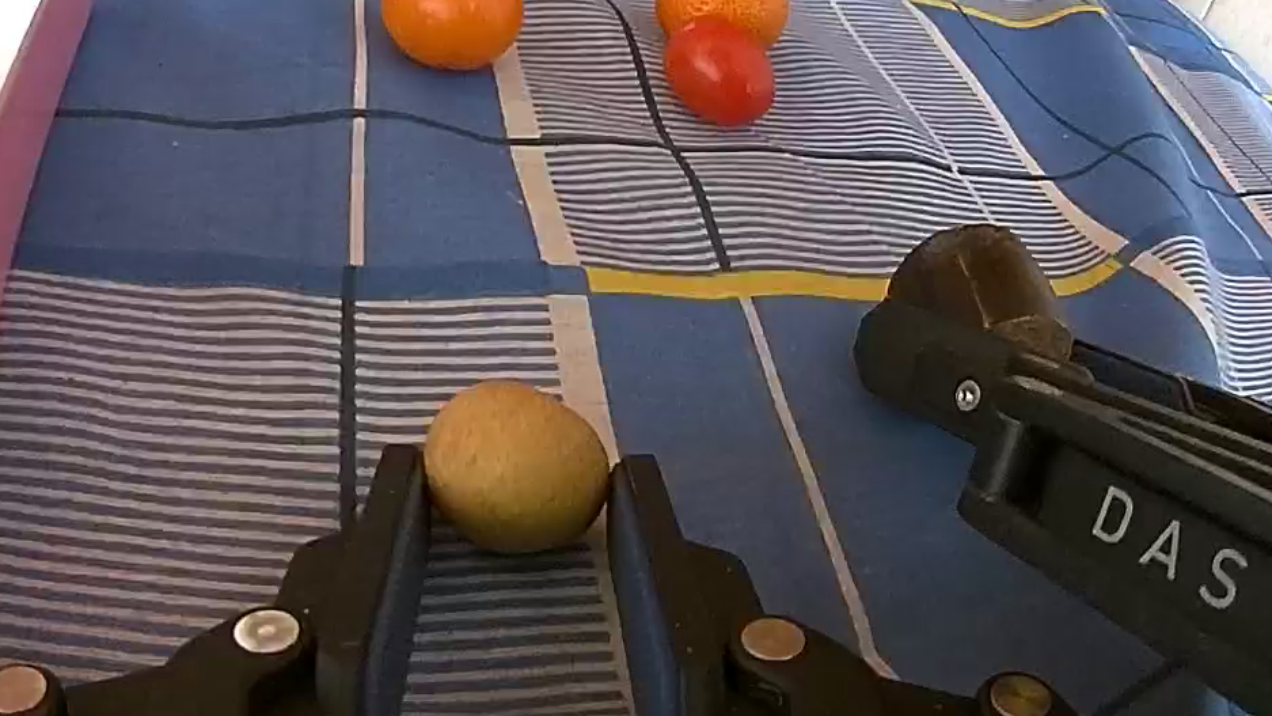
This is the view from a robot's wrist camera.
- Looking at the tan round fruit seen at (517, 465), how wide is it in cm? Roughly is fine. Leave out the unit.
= 3
